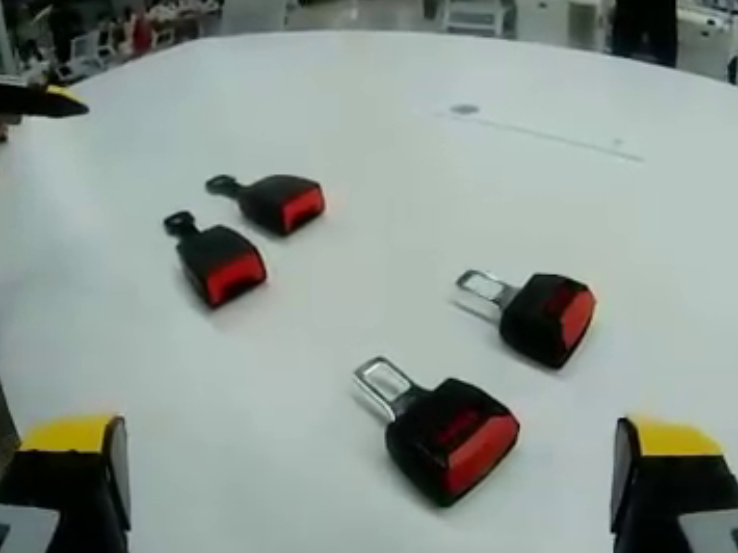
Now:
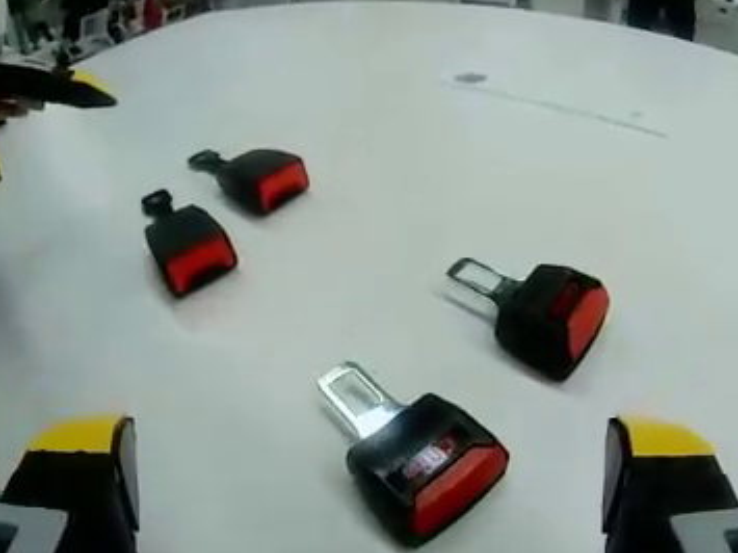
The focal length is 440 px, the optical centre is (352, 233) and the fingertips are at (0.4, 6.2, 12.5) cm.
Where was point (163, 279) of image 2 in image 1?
[199, 292]
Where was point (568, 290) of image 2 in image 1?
[560, 293]
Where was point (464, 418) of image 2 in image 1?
[482, 395]
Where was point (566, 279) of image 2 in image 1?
[558, 285]
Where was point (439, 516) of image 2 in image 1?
[468, 474]
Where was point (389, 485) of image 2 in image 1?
[425, 450]
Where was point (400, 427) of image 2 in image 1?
[428, 405]
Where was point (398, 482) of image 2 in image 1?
[432, 448]
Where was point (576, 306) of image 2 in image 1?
[568, 306]
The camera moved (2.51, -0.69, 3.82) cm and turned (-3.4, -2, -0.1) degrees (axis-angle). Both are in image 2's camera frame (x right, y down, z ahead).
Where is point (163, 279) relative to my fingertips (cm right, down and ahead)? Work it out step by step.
Same point in image 1: (199, 292)
Lens distortion: too large to triangulate
Depth by eye: about 27.8 cm
Right of the camera: about -12.9 cm
Down from the camera: about 3.1 cm
From the fingertips = (right, down, depth) - fingertips = (-12.9, 3.1, 27.8) - (0.4, 6.2, 12.5) = (-13.3, -3.1, 15.3) cm
Would closing now pinch that exact spot? no
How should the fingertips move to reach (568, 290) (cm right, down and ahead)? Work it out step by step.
Same point in image 1: (560, 293)
Lens distortion: large, but it has little effect on this depth
With the camera's turn undone = (560, 293) rotated by (3.4, 2, 0.1) degrees = (578, 268)
Shift in y = 268 - 290 = -22 px
Pixels from centre = 268 - 233 = 35 px
Depth = (focal length * move down - pixels from centre * move ahead) / shift = (440 * (-0.69) - 35 * 3.82) / (-22) = (-303.6 - 133.7) / (-22) = -437.3 / (-22) = 19.9 cm
Right of the camera: about 10.8 cm
Down from the camera: about 2.8 cm
From the fingertips = (right, down, depth) - fingertips = (10.8, 2.8, 19.9) - (0.4, 6.2, 12.5) = (10.4, -3.4, 7.4) cm
Would closing now pinch that exact spot? no
